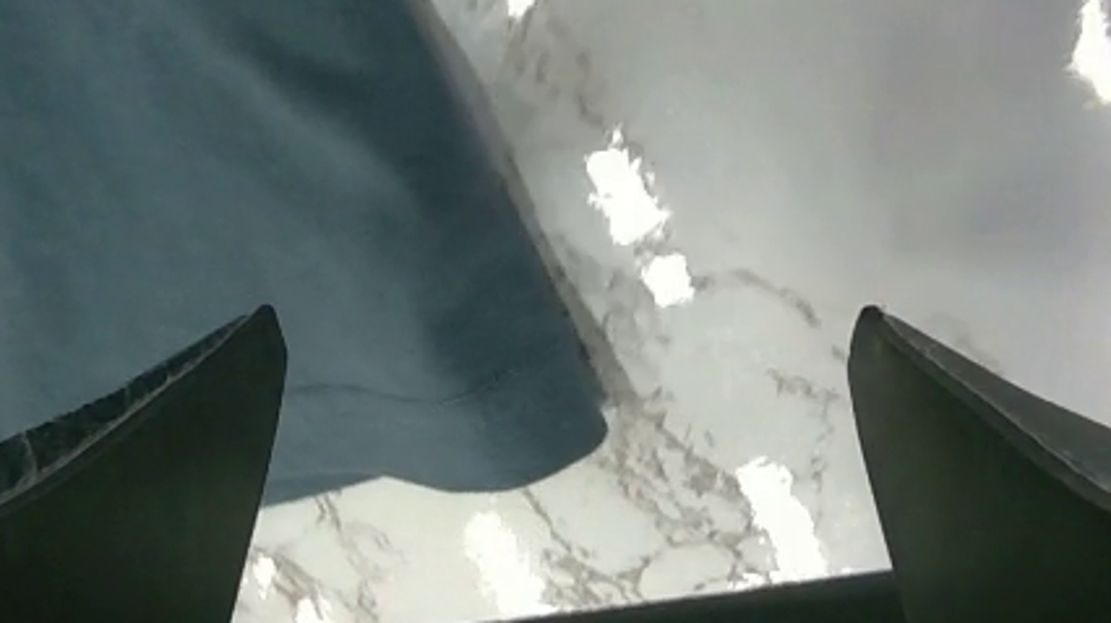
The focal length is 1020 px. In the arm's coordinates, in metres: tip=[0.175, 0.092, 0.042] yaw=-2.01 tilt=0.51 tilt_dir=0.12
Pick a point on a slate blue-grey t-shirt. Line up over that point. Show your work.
Slate blue-grey t-shirt: pixel (97, 95)
Where the gripper would land: (618, 238)
Error right in the image ≈ -0.099 m
Error up in the image ≈ 0.019 m
Image right, in the arm's axes = (cos(yaw), sin(yaw)) = (cos(-2.01), sin(-2.01)) = (-0.425, -0.905)
Image up, in the arm's axes = (-sin(yaw), cos(yaw)) = (0.905, -0.425)
Move = error right * image right + error up * image up = -0.099 * (-0.425, -0.905) + 0.019 * (0.905, -0.425) = (0.059, 0.082) m
Target = tip + move = (0.175, 0.092) + (0.059, 0.082) = (0.234, 0.174) m
Length of the move = sqrt(0.059^2 + 0.082^2) = 0.101 m
Already lined up (within 0.02 m)? 0.101 >= 0.02, so no
